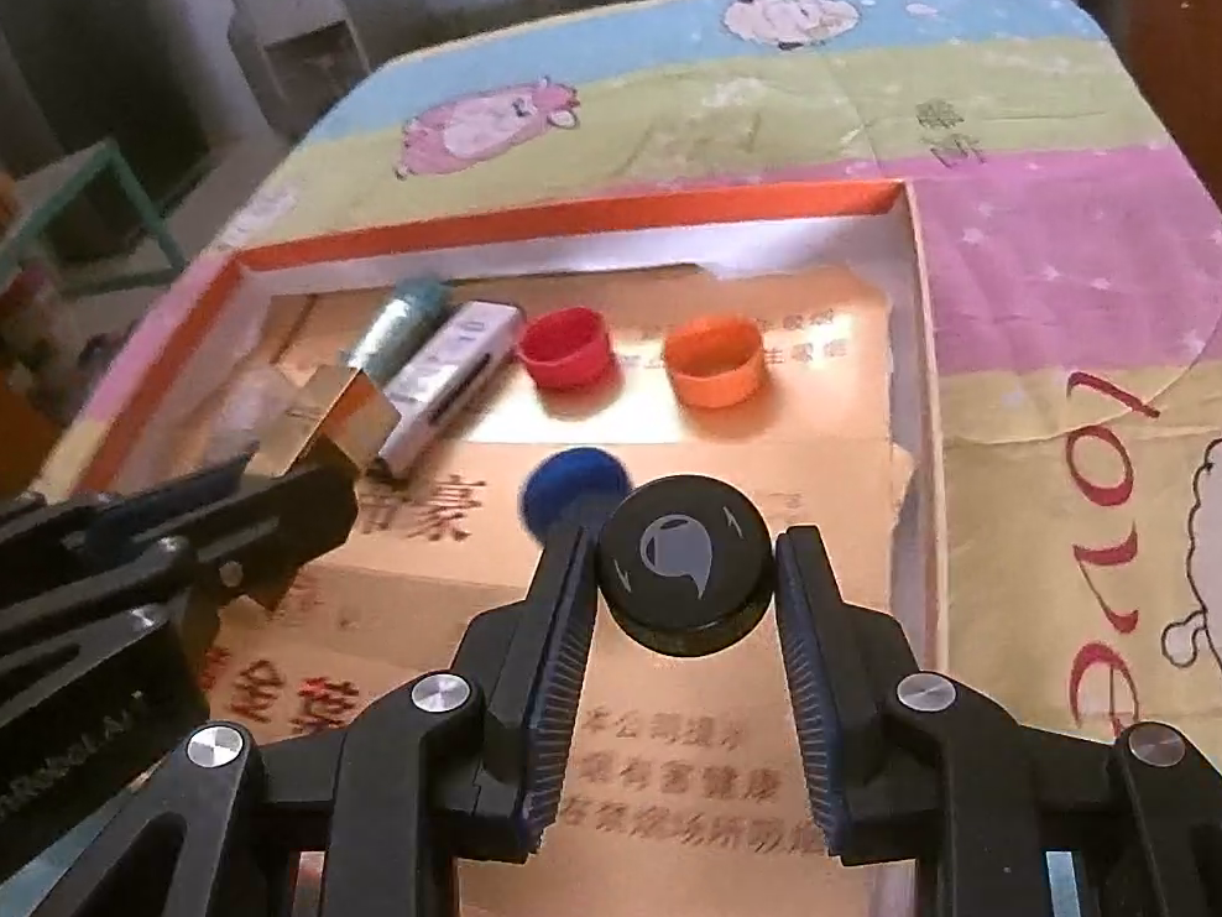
the black round cap at x=688, y=553 depth from viewpoint (centimeters): 11.9
distance between the blue cap at x=564, y=475 and the orange cap at x=715, y=364 (centimeters): 5.9
Distance (the sheep-print cloth at x=1162, y=537, the black round cap at x=688, y=553) (centimeters): 13.3
the orange cap at x=715, y=364 width (centimeters): 2.9
depth of the sheep-print cloth (centimeters): 16.8
